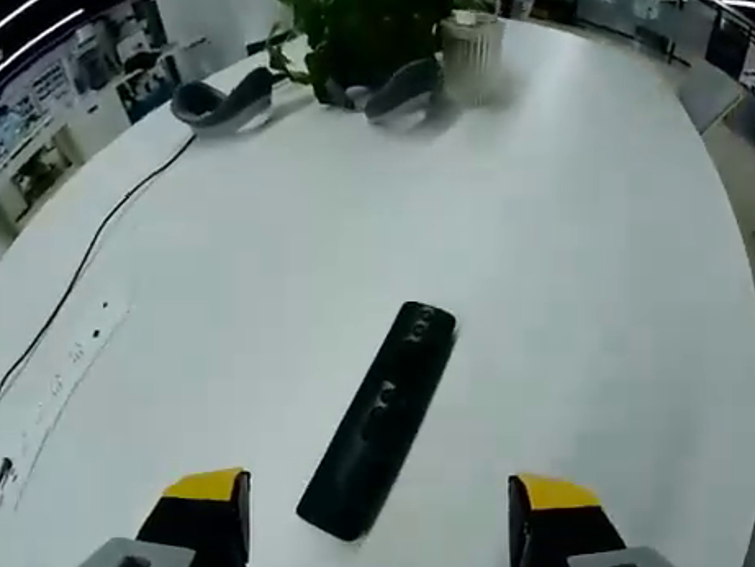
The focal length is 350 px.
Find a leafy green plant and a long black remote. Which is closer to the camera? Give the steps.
Leafy green plant: at (370, 9), depth ≈ 31.5 cm
Long black remote: at (344, 495), depth ≈ 16.2 cm
Comparison: 16.2 < 31.5
Answer: long black remote
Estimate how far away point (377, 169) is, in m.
0.33
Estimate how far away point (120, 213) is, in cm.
35.5
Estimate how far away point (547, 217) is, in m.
0.28
